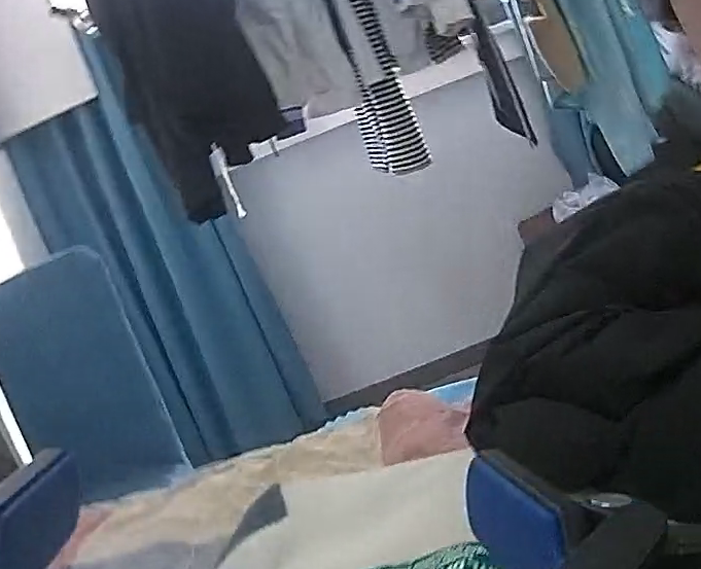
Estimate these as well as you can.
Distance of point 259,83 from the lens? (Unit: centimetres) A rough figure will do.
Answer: Roughly 150 cm from the viewpoint.
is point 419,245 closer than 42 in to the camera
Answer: no
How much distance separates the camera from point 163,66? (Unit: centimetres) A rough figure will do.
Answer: I'd estimate 135 cm.
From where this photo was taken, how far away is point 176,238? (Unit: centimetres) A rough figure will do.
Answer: 235 cm from the camera.
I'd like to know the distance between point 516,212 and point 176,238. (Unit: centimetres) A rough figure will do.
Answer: The distance is about 113 cm.
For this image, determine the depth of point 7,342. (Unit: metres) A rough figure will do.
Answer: It's roughly 1.62 m from the lens.
